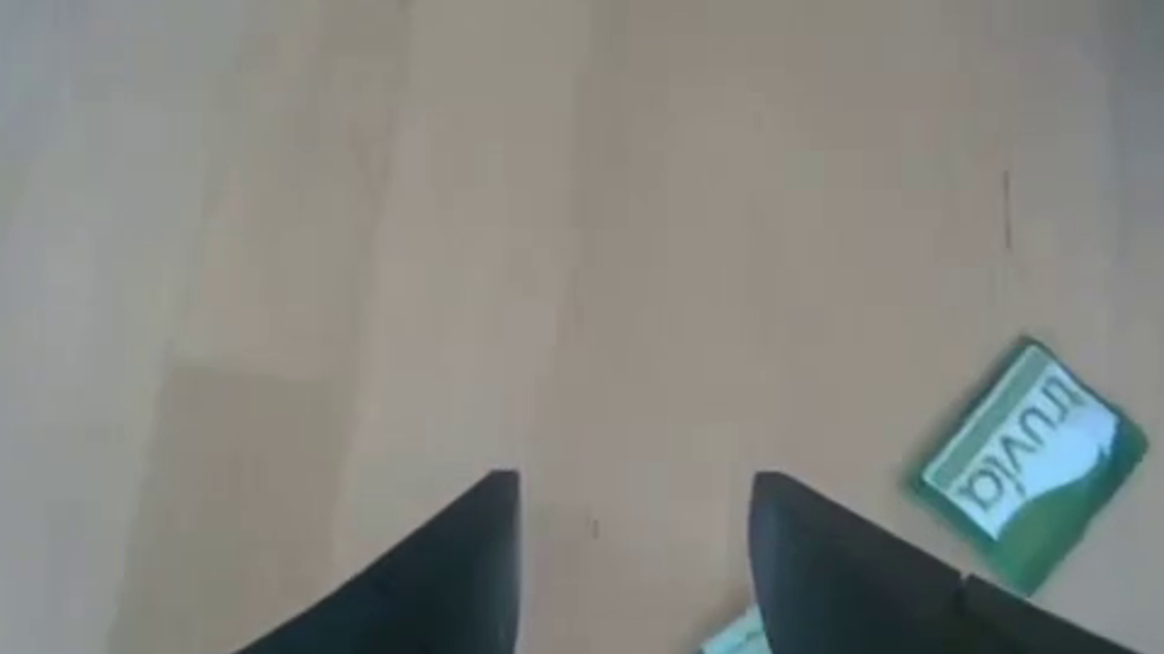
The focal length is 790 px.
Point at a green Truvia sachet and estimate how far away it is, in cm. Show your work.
Location: (1033, 458)
Edge pixels: (964, 413), (1091, 519)
Size in the image = √((1091 − 964)² + (519 − 413)²) = 165 px
Real size ≈ 3.9 cm
Depth = focal length × real size / size in the image = 790 × 3.9 / 165 = 18.7 cm
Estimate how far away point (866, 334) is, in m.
0.198
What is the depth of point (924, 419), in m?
0.194
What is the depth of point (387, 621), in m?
0.063
